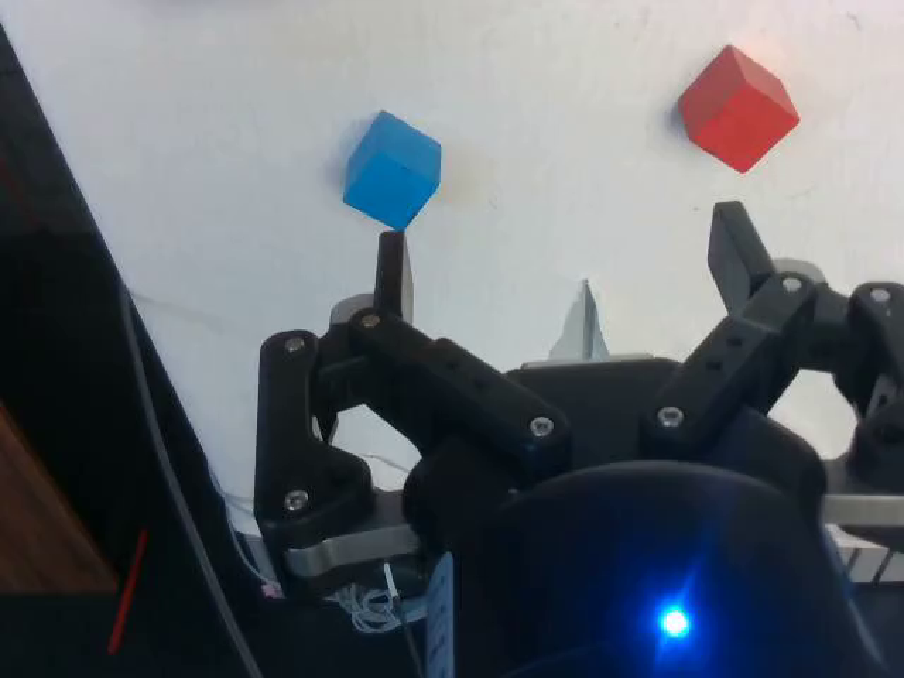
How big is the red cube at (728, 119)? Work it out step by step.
Actual size ≈ 6.7 cm
Edges: (702, 148), (772, 73)
Apparent size = √((772 − 702)² + (148 − 73)²) = 103 px
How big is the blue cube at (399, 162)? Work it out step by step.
Actual size ≈ 6.7 cm
Edges: (369, 214), (418, 132)
Apparent size = √((418 − 369)² + (214 − 132)²) = 96 px
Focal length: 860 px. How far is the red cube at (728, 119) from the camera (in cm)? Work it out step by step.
Depth = focal length × actual size / apparent size = 860 × 6.7 / 103 = 55.9 cm
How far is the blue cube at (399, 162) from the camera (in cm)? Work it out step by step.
Depth = focal length × actual size / apparent size = 860 × 6.7 / 96 = 60.0 cm
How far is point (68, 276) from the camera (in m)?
1.614
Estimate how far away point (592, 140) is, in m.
0.604
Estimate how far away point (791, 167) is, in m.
0.619
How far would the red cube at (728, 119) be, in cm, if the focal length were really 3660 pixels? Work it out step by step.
Depth = focal length × actual size / apparent size = 3660 × 6.7 / 103 = 238.1 cm
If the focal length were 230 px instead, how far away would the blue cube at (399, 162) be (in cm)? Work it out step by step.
Depth = focal length × actual size / apparent size = 230 × 6.7 / 96 = 16.1 cm
